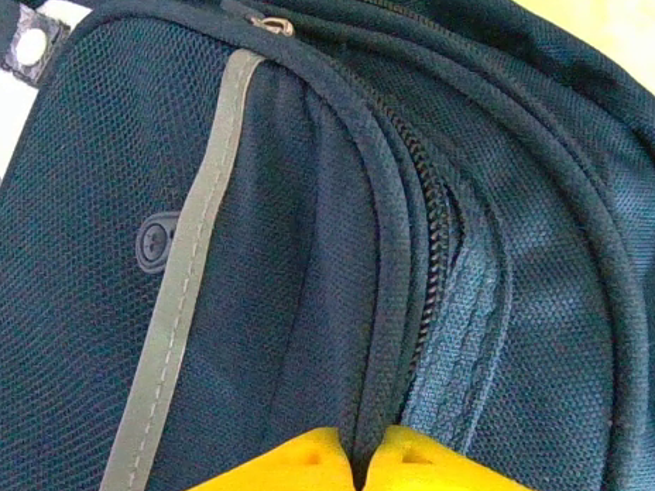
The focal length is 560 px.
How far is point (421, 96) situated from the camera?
0.465ft

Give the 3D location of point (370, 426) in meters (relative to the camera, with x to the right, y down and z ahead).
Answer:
(0.007, 0.028, 0.085)

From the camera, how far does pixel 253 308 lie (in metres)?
0.13

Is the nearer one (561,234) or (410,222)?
(410,222)

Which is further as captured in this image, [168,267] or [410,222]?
[168,267]

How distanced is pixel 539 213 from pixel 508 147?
1.9 centimetres

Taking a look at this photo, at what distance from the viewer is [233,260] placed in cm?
13.0

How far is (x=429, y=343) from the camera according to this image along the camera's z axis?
9.2 cm

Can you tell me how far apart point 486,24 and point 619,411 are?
0.12m

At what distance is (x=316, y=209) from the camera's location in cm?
11.6

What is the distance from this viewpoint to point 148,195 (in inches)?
5.69

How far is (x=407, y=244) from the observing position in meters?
0.09

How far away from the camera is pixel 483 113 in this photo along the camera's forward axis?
0.443 feet

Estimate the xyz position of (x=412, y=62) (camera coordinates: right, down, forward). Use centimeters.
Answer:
(2.3, -4.8, 14.6)

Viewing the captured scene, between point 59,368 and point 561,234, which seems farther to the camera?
point 59,368

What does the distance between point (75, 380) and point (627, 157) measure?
15.9 cm
